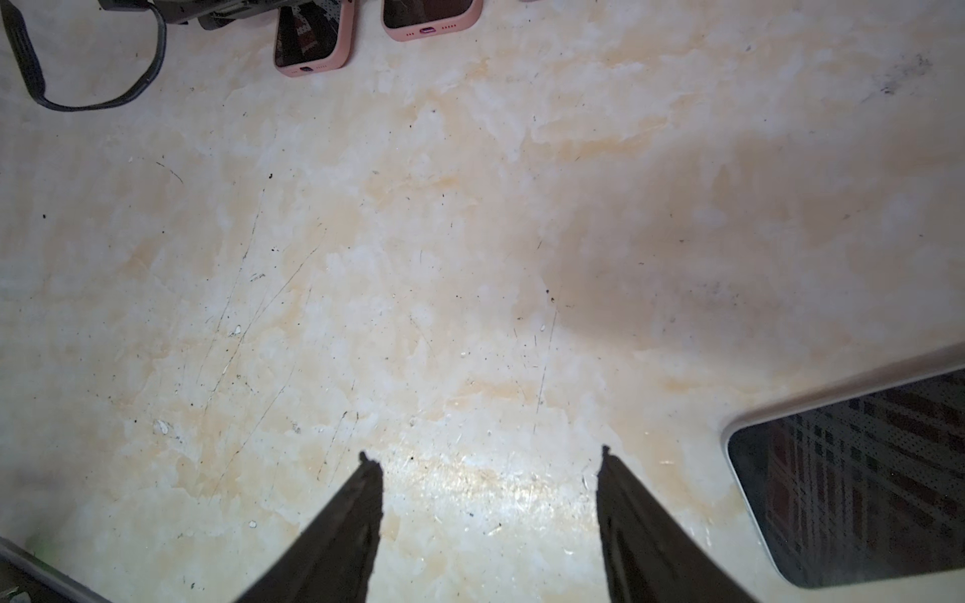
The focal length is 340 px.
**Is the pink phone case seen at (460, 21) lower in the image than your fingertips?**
no

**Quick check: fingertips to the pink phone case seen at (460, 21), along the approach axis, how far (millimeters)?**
213 millimeters

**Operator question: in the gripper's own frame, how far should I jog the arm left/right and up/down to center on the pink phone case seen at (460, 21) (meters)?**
0.016 meters left and 0.138 meters up

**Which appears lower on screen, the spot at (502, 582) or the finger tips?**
the spot at (502, 582)

